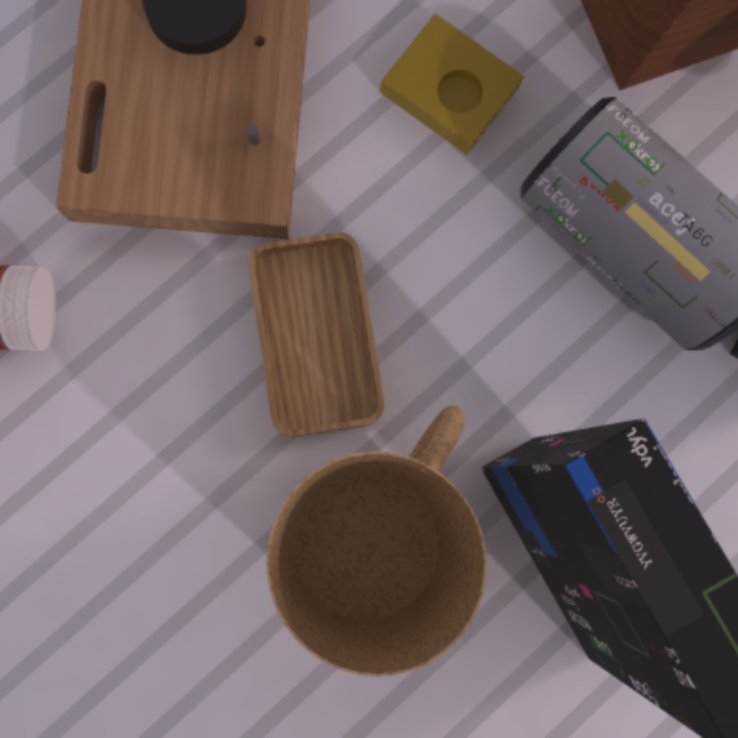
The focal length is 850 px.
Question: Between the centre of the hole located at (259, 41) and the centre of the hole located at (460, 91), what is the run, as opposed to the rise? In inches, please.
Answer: ~4 in

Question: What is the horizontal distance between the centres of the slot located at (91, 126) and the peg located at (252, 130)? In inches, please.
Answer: ~3 in

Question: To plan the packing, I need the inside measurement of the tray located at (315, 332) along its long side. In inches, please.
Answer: ~4 in

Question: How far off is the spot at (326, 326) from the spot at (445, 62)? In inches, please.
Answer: ~6 in

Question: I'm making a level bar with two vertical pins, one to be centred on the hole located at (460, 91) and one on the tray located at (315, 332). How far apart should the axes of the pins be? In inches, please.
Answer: ~6 in

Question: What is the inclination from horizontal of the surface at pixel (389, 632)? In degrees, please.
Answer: ~86°

